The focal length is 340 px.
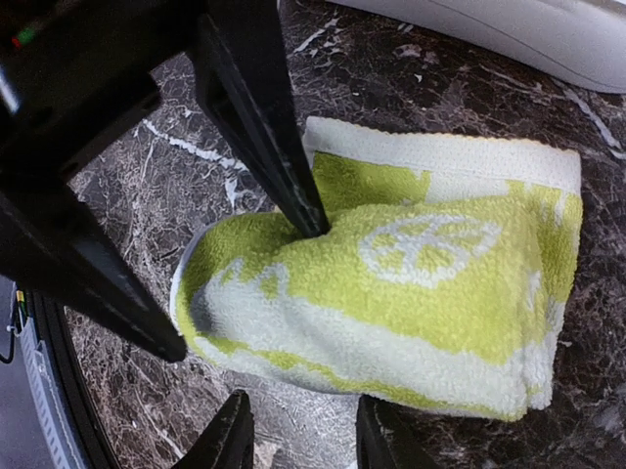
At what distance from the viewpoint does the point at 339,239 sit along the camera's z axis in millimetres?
85

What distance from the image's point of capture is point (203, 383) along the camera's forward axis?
0.164 metres

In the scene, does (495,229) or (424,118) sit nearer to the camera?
(495,229)

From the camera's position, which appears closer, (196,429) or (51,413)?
(196,429)

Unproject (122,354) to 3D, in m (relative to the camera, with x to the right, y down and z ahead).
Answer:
(-0.127, 0.083, 0.201)

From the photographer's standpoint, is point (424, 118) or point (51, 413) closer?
point (424, 118)

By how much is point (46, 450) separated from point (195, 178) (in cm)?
32.5

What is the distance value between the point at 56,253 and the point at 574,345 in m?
0.166

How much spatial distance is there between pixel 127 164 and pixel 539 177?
0.960 feet

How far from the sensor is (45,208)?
0.066 m

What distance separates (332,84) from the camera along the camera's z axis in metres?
0.180

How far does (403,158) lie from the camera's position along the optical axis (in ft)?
0.413

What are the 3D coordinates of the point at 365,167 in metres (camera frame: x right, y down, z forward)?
(0.025, -0.028, 0.135)

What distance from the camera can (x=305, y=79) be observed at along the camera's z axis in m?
0.191

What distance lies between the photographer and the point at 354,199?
5.30 inches

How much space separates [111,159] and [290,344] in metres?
0.285

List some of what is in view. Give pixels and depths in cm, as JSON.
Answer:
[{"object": "rolled towel", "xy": [421, 283], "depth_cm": 6.4}]

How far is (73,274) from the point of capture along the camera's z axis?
65 mm
